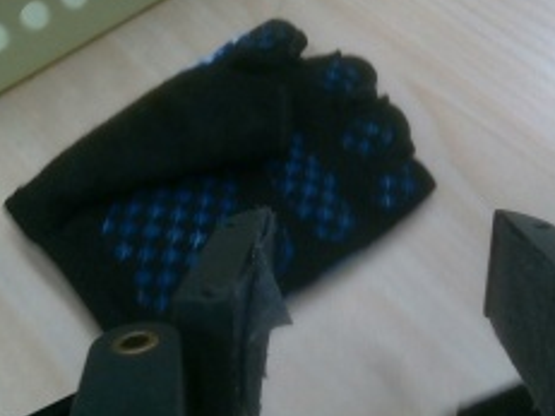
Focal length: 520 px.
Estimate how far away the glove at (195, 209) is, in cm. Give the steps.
Physical span ≈ 11.6 cm
Opposite edges: (74, 289), (376, 92)
Span in the image = √((376 - 74)² + (289 - 92)²) = 361 px
Depth = focal length × physical span / span in the image = 520 × 11.6 / 361 = 16.7 cm
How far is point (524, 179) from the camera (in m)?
0.182
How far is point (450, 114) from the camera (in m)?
0.193
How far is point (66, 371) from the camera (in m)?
0.143
